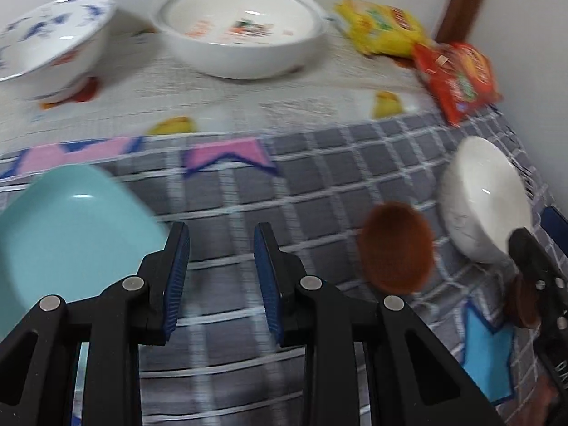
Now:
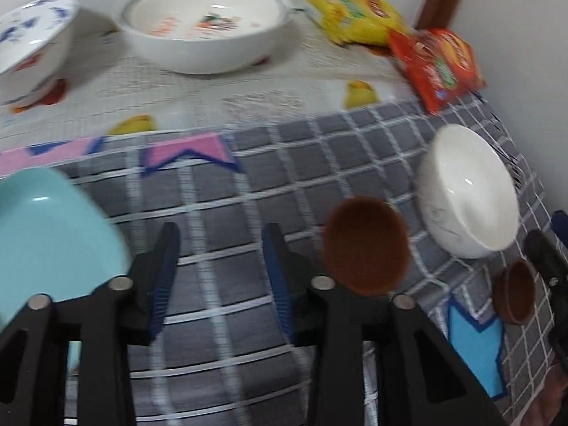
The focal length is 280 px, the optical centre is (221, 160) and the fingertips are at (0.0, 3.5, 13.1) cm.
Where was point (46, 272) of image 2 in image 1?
[86, 270]
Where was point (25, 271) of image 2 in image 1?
[61, 269]
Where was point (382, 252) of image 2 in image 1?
[409, 255]
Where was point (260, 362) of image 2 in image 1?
[299, 358]
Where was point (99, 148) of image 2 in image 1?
[138, 147]
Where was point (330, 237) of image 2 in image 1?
[365, 240]
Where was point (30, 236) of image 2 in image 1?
[67, 233]
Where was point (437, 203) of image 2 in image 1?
[460, 211]
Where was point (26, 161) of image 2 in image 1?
[61, 157]
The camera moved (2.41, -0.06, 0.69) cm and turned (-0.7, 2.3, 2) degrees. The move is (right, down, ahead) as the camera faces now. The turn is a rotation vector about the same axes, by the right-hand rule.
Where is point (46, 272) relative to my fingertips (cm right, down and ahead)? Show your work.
Match in image 1: (86, 270)
Lens distortion: too large to triangulate
Estimated depth ≈ 16.3 cm
Right of the camera ≈ -12.7 cm
Down from the camera ≈ 8.1 cm
From the fingertips = (right, down, depth) - fingertips = (-12.7, 8.1, 16.3) - (0.0, 3.5, 13.1) = (-12.7, 4.6, 3.2) cm
Between the fingers? no
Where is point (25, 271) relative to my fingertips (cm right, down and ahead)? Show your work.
Match in image 1: (61, 269)
Lens distortion: too large to triangulate
Estimated depth ≈ 16.1 cm
Right of the camera ≈ -14.8 cm
Down from the camera ≈ 8.4 cm
From the fingertips = (right, down, depth) - fingertips = (-14.8, 8.4, 16.1) - (0.0, 3.5, 13.1) = (-14.8, 4.9, 3.0) cm
Between the fingers? no
